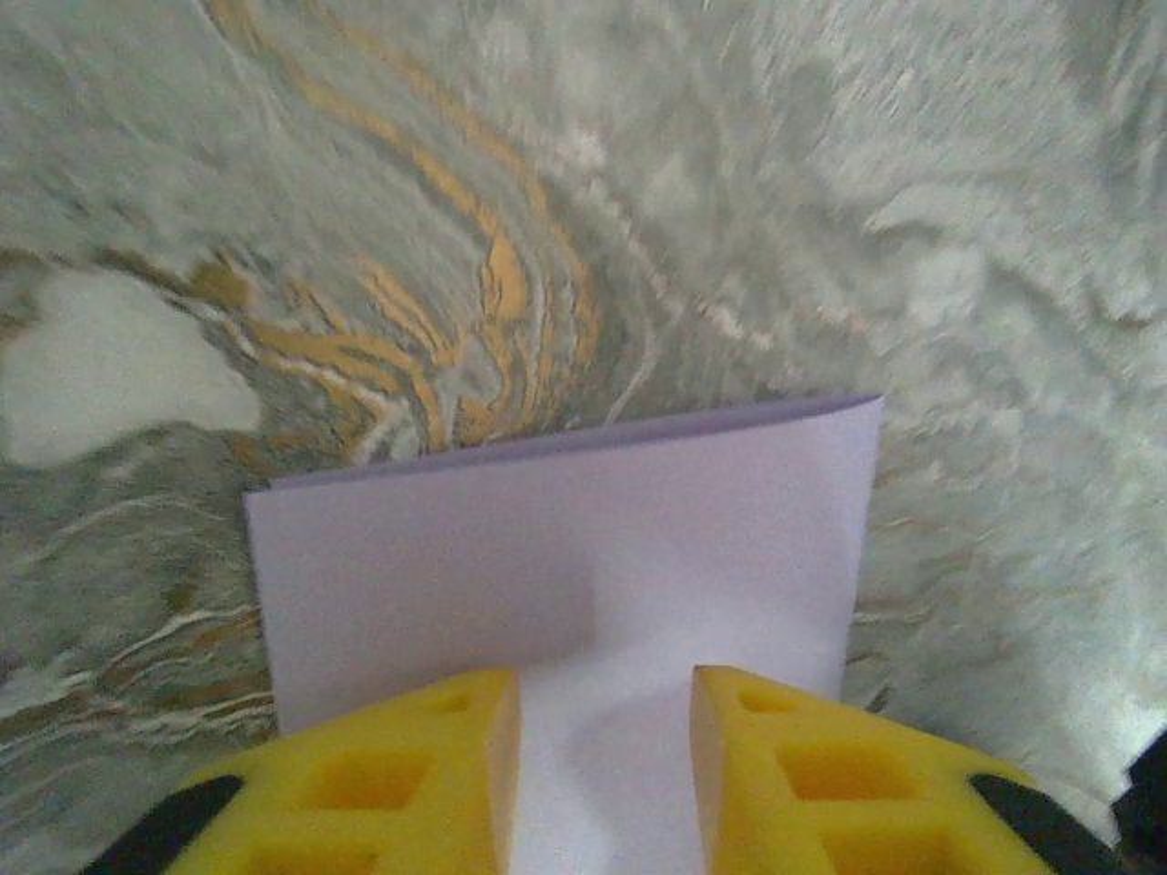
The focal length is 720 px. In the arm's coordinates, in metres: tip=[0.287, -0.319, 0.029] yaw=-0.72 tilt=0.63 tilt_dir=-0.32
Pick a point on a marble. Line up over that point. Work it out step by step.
Marble: pixel (464, 223)
Going straight down, the gripper lands at: (553, 665)
Offset right in the image ≈ -0.012 m
Offset up in the image ≈ 0.061 m
Image right, in the arm's axes = (cos(yaw), sin(yaw)) = (cos(-0.72), sin(-0.72)) = (0.752, -0.659)
Image up, in the arm's axes = (-sin(yaw), cos(yaw)) = (0.659, 0.752)
Move = offset right × image right + offset up × image up = -0.012 × (0.752, -0.659) + 0.061 × (0.659, 0.752) = (0.031, 0.054) m
Goal = tip + move = (0.287, -0.319) + (0.031, 0.054) = (0.318, -0.265) m
Distance to move = √(0.031² + 0.054²) = 0.062 m
Already lined up (within 0.02 m)? 0.062 ≥ 0.02, so no
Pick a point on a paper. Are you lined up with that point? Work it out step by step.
Paper: pixel (602, 560)
Going straight down, the gripper lands at: (553, 665)
Offset right in the image ≈ 0.007 m
Offset up in the image ≈ 0.014 m
Image right, in the arm's axes = (cos(yaw), sin(yaw)) = (cos(-0.72), sin(-0.72)) = (0.752, -0.659)
Image up, in the arm's axes = (-sin(yaw), cos(yaw)) = (0.659, 0.752)
Move = offset right × image right + offset up × image up = 0.007 × (0.752, -0.659) + 0.014 × (0.659, 0.752) = (0.014, 0.006) m
Goal = tip + move = (0.287, -0.319) + (0.014, 0.006) = (0.301, -0.313) m
Distance to move = √(0.014² + 0.006²) = 0.015 m
Lined up (within 0.02 m)? 0.015 < 0.02, so yes
